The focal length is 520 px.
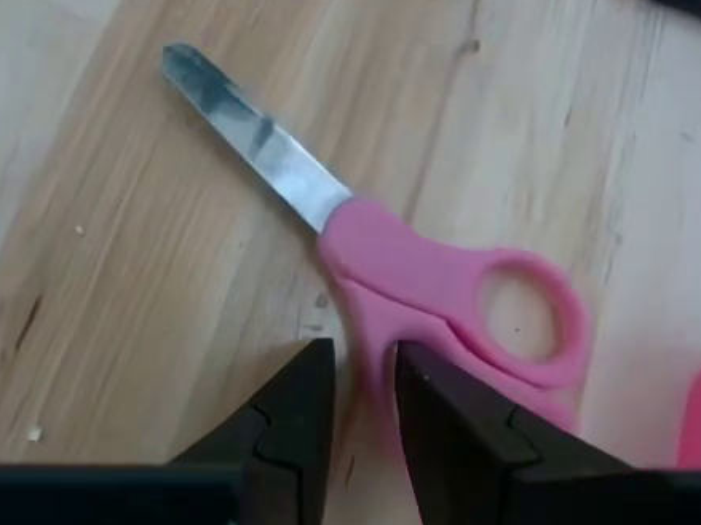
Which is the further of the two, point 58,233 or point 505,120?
point 505,120

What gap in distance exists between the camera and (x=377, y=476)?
0.097 metres

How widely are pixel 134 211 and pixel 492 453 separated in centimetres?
6.6

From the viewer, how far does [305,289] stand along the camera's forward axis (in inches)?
3.83

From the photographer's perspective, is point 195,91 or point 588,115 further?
point 588,115

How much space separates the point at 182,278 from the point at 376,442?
4.7 cm

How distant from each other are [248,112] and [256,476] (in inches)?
2.75

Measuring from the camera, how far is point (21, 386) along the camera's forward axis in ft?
0.277

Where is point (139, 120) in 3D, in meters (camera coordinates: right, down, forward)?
(-0.036, -0.025, 0.087)

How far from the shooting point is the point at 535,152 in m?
0.110

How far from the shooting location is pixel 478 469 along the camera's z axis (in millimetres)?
66

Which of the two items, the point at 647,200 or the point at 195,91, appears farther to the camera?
the point at 647,200

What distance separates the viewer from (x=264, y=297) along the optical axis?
0.309 feet

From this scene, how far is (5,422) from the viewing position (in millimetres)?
83

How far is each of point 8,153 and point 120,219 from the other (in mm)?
25

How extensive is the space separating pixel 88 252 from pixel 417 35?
0.243ft

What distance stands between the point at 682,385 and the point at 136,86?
0.126 metres

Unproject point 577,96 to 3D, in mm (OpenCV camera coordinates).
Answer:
(48, -35, 114)

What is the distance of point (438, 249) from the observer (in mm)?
104

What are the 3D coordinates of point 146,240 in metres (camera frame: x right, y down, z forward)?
(-0.035, -0.004, 0.086)

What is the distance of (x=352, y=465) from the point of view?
0.095 meters
